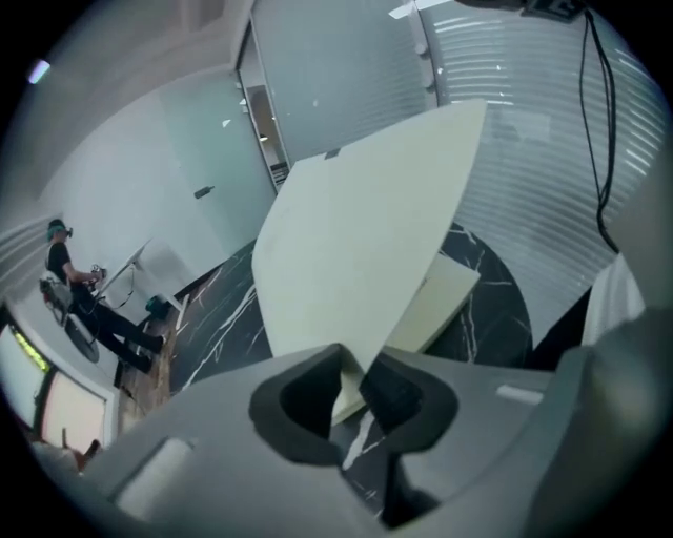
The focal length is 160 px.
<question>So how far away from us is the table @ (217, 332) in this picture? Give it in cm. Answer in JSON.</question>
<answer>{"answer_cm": 25.7}</answer>
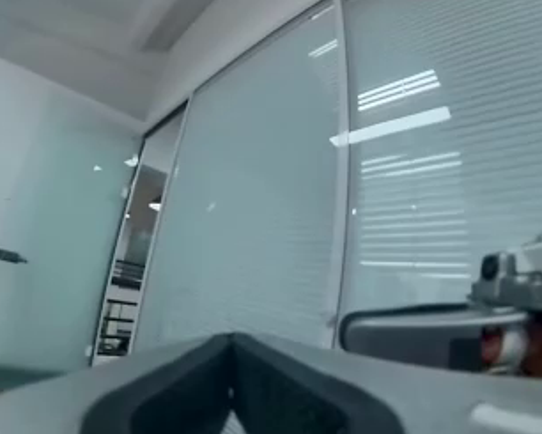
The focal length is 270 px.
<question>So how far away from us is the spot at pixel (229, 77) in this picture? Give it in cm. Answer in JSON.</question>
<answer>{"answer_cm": 129.9}</answer>
